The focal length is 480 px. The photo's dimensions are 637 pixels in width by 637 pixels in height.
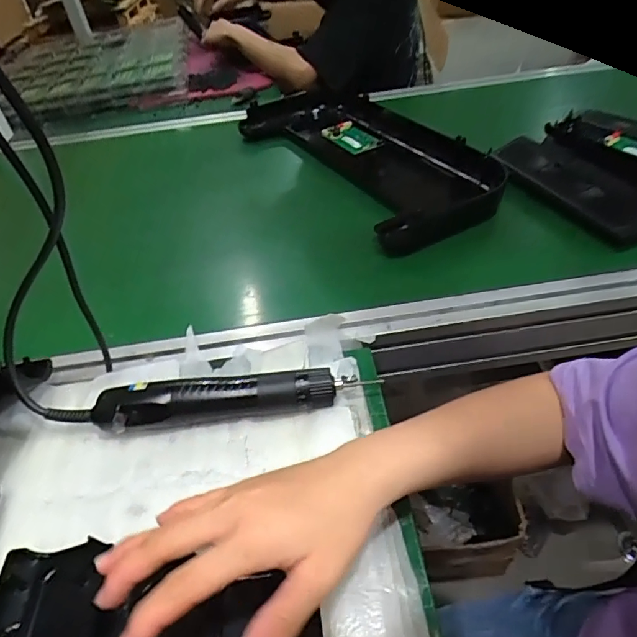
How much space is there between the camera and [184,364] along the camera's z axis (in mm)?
474

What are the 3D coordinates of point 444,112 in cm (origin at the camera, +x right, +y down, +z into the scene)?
(24.0, -39.3, 92.2)

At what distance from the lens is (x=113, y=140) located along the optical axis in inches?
36.71

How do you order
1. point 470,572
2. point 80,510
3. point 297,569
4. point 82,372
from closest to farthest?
point 297,569, point 80,510, point 82,372, point 470,572

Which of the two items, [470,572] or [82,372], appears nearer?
[82,372]

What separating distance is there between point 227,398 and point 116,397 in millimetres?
91

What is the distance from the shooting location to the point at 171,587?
0.25 metres

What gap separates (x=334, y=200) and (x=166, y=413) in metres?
0.46

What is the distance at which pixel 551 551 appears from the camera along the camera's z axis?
1.04 metres

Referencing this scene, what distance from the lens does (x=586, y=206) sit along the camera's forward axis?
0.56 metres

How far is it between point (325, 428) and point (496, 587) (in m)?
0.84

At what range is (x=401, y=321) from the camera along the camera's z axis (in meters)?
0.49

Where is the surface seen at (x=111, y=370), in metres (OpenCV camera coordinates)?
(-0.200, 0.051, 0.467)

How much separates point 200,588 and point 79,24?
175.8cm

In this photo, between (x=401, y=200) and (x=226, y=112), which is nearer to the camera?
(x=401, y=200)

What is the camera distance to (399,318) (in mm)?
493

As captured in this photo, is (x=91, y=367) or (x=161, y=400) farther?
(x=91, y=367)

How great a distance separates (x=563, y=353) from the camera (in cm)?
52.4

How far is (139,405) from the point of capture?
0.39 meters

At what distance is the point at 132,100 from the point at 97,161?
16.8 centimetres

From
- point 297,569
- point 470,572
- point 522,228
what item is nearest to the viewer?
point 297,569

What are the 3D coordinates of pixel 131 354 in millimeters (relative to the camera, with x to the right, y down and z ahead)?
(-195, 38, 503)

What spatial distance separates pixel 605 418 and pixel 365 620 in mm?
206
